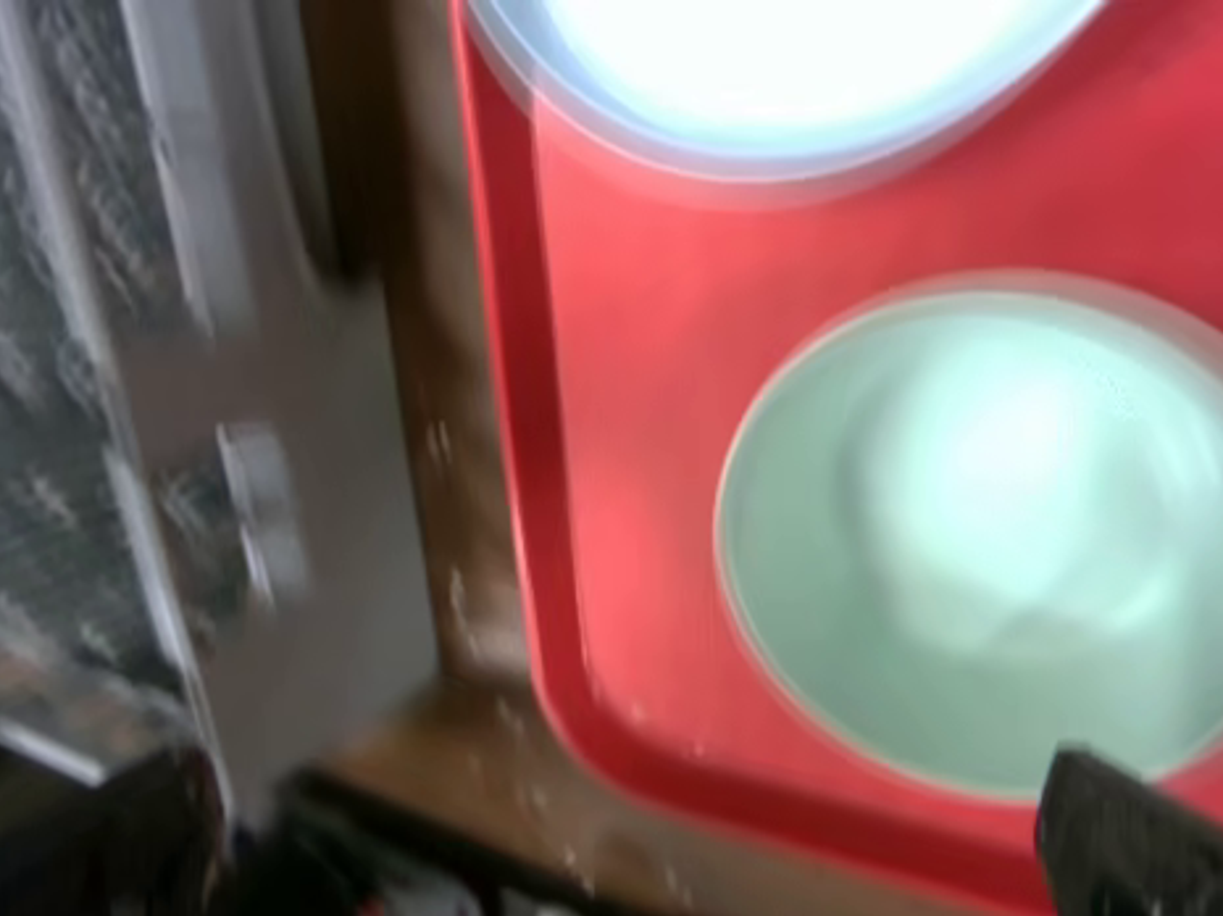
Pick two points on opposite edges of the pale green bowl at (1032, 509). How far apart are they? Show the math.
Real span ≈ 13.5 cm
Edge pixels: (934, 781), (1118, 287)
Span in the image = √((1118 − 934)² + (781 − 287)²) = 527 px
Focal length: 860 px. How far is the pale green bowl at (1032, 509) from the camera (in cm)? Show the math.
Depth = focal length × real span ÷ span in the image = 860 × 13.5 ÷ 527 = 22.0 cm
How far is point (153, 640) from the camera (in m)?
0.278
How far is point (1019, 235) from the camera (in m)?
0.202
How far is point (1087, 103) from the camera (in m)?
0.187
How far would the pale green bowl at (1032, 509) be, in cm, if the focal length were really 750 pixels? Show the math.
Depth = focal length × real span ÷ span in the image = 750 × 13.5 ÷ 527 = 19.2 cm
